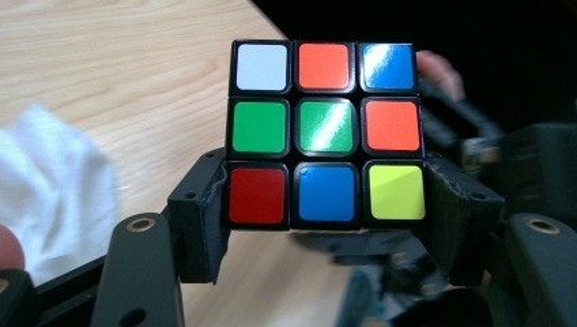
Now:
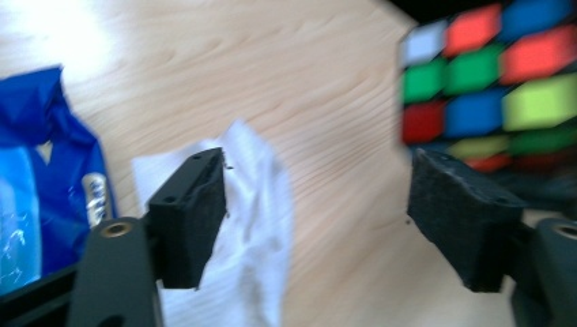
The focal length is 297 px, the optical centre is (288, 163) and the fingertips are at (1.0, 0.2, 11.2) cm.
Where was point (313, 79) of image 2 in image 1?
[155, 64]
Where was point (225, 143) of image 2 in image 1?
[19, 132]
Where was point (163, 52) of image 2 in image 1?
out of view
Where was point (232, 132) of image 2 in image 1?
[28, 120]
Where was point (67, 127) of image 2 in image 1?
out of view
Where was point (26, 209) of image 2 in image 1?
out of view
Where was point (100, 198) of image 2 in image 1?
out of view
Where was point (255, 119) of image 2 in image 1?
[73, 103]
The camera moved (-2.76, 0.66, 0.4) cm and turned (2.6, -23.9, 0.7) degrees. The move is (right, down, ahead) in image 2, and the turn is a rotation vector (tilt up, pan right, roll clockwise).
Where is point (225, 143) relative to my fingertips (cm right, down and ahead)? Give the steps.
Same point in image 1: (19, 132)
Lens distortion: small
Without the rotation = (19, 132) rotated by (-2.6, 23.9, -0.7) degrees = (190, 153)
Shift in x = 190 - 225 = -35 px
Pixels from centre = 190 - 288 = -98 px
Depth = (focal length * move right - pixels from centre * move ahead) / shift = (297 * (-2.76) - (-98) * 0.4) / (-35) = (-819.72 - (-39.2)) / (-35) = -780.52 / (-35) = 22.3 cm
Right of the camera = (x - centre x) * depth / focal length = (225 - 288) * 22.3 / 297 = -4.7 cm
Down from the camera = (y - centre y) * depth / focal length = (143 - 163) * 22.3 / 297 = -1.5 cm
From the fingertips = (right, down, depth) - fingertips = (-4.7, -1.5, 22.3) - (1.0, 0.2, 11.2) = (-5.7, -1.7, 11.1) cm
Would the fingertips close on that exact spot? no
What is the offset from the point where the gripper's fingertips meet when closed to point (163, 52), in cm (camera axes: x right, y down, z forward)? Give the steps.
Same point in image 1: out of view, so can't triangulate
Estimated depth ~ 25.5 cm
Right of the camera = (x - centre x) * depth / focal length = (163 - 288) * 25.5 / 297 = -10.7 cm
Down from the camera = (y - centre y) * depth / focal length = (52 - 163) * 25.5 / 297 = -9.5 cm
From the fingertips = (right, down, depth) - fingertips = (-10.7, -9.5, 25.5) - (1.0, 0.2, 11.2) = (-11.7, -9.7, 14.3) cm
Would the fingertips close on that exact spot? no
